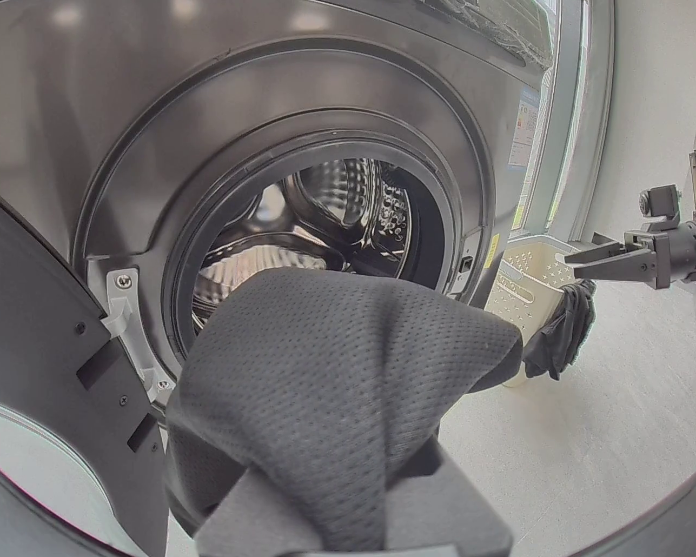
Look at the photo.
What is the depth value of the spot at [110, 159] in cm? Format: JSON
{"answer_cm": 12.4}

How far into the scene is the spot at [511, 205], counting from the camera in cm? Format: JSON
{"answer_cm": 36.2}

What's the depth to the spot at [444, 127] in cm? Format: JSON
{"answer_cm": 23.5}

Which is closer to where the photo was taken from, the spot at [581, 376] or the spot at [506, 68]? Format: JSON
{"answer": "spot at [506, 68]"}

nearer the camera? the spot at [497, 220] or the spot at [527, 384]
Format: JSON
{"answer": "spot at [497, 220]"}

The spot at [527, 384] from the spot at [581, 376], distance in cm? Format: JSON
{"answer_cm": 23.7}

